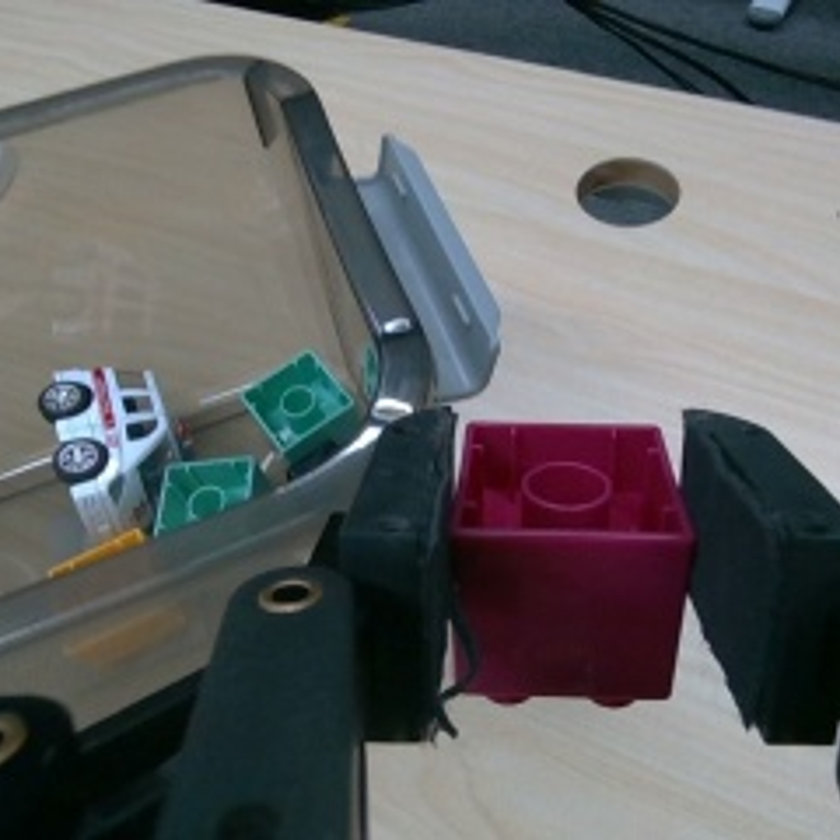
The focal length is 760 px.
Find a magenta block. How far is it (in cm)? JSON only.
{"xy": [572, 537], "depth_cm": 9.2}
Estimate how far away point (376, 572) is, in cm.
7.4
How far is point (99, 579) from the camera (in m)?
0.135
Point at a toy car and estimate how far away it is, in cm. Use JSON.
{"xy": [120, 446], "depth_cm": 25.7}
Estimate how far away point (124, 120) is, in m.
0.226
